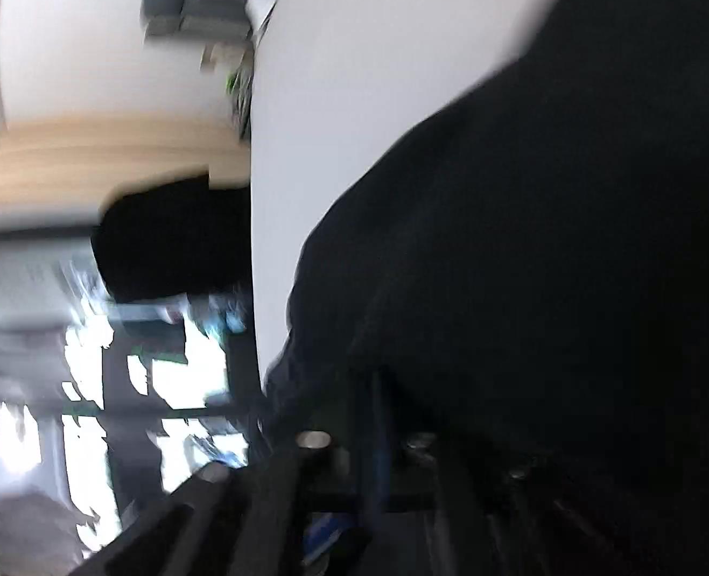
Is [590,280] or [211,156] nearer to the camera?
[590,280]

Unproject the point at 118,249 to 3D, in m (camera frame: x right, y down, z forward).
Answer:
(-0.923, -0.146, 1.049)

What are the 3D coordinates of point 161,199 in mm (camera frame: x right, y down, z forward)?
(-776, -351, 1137)

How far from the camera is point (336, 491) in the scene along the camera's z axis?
71 millimetres

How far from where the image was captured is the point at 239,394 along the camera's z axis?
138.3 centimetres

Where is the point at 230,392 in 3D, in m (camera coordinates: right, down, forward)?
(-0.561, 0.468, 1.370)

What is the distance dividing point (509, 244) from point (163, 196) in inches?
54.10

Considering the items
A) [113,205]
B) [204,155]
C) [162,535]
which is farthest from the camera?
[204,155]

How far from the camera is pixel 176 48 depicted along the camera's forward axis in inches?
47.13

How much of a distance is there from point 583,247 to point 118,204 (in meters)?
1.43

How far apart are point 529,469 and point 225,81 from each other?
2049 mm

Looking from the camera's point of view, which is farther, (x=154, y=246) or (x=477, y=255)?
(x=154, y=246)

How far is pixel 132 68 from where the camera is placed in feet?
3.83

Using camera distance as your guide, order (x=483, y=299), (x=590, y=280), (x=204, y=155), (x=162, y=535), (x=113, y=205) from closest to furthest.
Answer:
(x=162, y=535)
(x=590, y=280)
(x=483, y=299)
(x=113, y=205)
(x=204, y=155)

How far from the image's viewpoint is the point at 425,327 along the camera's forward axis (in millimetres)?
117

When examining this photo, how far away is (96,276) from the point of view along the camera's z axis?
1618 millimetres

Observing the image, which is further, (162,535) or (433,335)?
(433,335)

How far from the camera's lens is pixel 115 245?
1043mm

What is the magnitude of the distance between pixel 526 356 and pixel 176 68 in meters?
2.00

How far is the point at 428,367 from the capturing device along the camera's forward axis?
0.380 feet

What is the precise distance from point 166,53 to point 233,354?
63.49 inches

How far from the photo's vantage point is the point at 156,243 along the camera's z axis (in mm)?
1124

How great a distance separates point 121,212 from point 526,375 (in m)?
1.41
